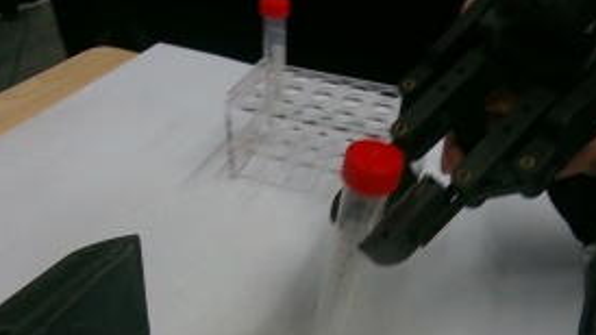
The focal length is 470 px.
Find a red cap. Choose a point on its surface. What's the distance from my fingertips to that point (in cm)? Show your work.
Where the fingertips would meet: pixel (363, 267), depth ≈ 11.2 cm
Red cap: pixel (373, 168), depth ≈ 16.2 cm
Ahead = object depth − fingertip depth = 16.2 − 11.2 = 5.0 cm
Right of the fingertips ≈ 0.8 cm
Down from the fingertips ≈ -3.1 cm
Straight-line distance = √(ahead² + right² + down²) = √(5.0² + 0.8² + (-3.1)²) = 5.9 cm
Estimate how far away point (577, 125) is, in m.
0.166
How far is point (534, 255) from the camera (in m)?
0.353
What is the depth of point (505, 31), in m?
0.183
